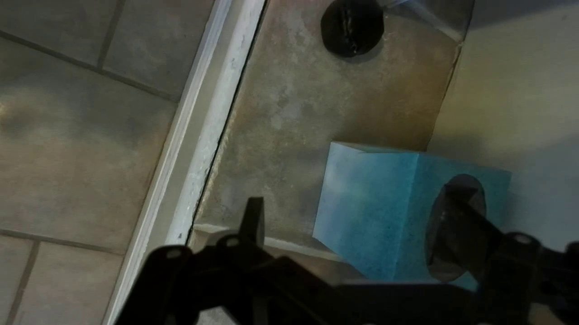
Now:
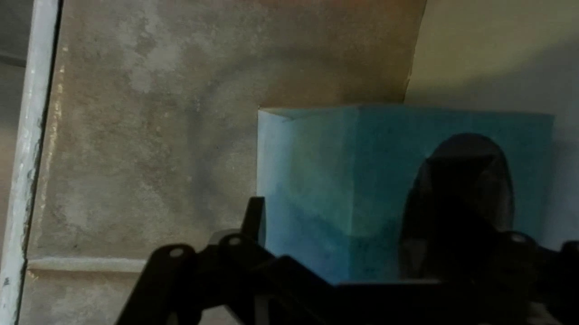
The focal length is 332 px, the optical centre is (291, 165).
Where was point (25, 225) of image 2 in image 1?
[197, 201]
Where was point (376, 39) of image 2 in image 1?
[413, 110]
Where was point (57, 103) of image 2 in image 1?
[229, 129]
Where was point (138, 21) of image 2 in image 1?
[281, 87]
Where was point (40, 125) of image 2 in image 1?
[217, 142]
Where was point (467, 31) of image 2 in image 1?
[472, 115]
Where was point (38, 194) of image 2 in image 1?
[208, 183]
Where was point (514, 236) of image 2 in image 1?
on the gripper
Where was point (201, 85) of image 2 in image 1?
[308, 128]
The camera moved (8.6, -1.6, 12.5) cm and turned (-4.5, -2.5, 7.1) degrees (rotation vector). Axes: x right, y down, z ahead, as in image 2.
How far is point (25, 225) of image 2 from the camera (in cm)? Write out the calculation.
In image 1: (197, 201)
Lens distortion: small
Without the rotation = (197, 201) rotated by (4.5, 2.5, -7.1) degrees = (216, 185)
Disparity in x = 216 - 25 = 191 px
Pixels from centre = 216 - 291 = -75 px
Depth = (focal length * move right - pixels from centre * move ahead) / disparity = (332 * 8.6 - (-75) * 12.5) / 191 = (2855.2 - (-937.5)) / 191 = 3792.7 / 191 = 19.9 cm
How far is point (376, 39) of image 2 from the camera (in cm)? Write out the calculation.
In image 1: (413, 110)
Lens distortion: small
Without the rotation = (413, 110) rotated by (4.5, 2.5, -7.1) degrees = (422, 65)
Disparity in x = 422 - 376 = 46 px
Pixels from centre = 422 - 291 = 131 px
Depth = (focal length * move right - pixels from centre * move ahead) / disparity = (332 * 8.6 - 131 * 12.5) / 46 = (2855.2 - 1637.5) / 46 = 1217.7 / 46 = 26.5 cm
